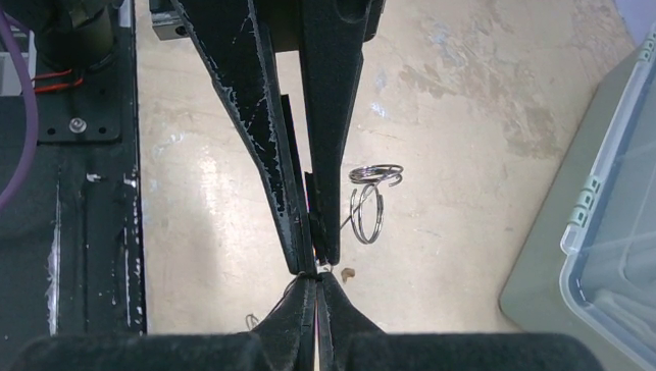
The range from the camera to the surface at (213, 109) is 43.4cm.
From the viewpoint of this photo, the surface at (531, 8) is 63.6cm away.
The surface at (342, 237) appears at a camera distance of 43.4cm.
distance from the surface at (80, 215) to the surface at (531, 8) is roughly 63.2cm
